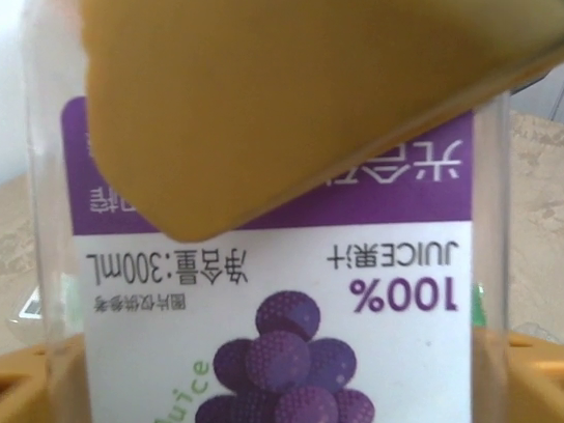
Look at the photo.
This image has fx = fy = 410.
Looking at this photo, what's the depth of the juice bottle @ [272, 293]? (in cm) 6.0 centimetres
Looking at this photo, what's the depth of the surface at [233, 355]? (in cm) 6.2 centimetres
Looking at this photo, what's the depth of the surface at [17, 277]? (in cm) 43.0 centimetres
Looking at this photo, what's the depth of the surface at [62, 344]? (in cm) 6.5 centimetres
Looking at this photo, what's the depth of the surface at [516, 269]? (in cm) 39.4 centimetres
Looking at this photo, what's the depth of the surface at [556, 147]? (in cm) 52.7 centimetres
